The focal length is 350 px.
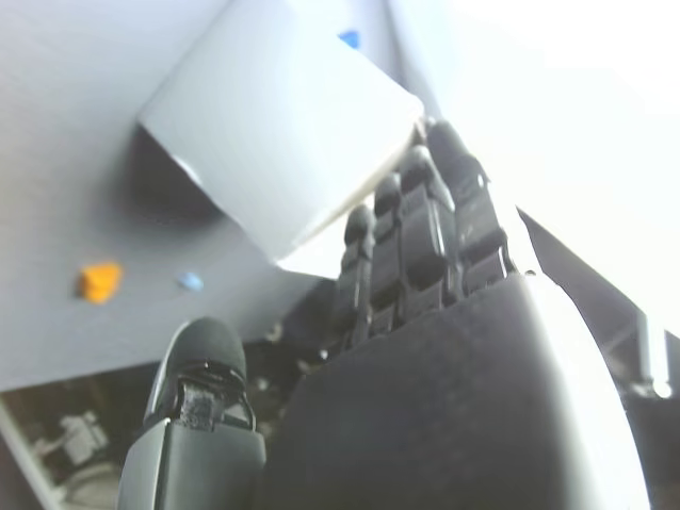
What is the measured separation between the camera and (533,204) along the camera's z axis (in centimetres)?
50.5

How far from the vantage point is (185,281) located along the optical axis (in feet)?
1.60

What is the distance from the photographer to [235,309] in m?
0.67

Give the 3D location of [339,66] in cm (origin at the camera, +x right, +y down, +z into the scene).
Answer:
(0.0, -12.4, 23.8)

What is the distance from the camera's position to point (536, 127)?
0.39 meters

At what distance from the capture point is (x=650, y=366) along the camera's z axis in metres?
0.41

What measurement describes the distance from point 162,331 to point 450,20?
548mm

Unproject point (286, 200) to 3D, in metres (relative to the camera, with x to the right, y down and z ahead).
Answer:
(-0.035, -0.036, 0.238)

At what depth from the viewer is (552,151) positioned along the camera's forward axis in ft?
1.32

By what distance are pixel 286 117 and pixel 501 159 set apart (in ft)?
1.14

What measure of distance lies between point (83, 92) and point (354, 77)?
0.594 ft

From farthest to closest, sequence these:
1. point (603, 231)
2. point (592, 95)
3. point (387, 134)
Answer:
point (603, 231) > point (592, 95) > point (387, 134)

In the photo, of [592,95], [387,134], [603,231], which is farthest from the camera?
[603,231]

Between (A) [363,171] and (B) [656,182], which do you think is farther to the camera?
(B) [656,182]

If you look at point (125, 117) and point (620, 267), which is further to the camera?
point (620, 267)

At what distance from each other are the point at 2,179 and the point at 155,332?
33.1cm

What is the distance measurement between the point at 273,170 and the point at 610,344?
0.52 metres

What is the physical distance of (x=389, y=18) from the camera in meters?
0.40

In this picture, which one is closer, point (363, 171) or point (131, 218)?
point (363, 171)

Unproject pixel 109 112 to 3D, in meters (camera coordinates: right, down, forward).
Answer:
(-0.167, -0.103, 0.269)

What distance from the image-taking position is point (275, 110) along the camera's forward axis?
24.8cm

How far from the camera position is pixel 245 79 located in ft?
0.85

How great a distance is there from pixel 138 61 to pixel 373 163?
0.598 feet
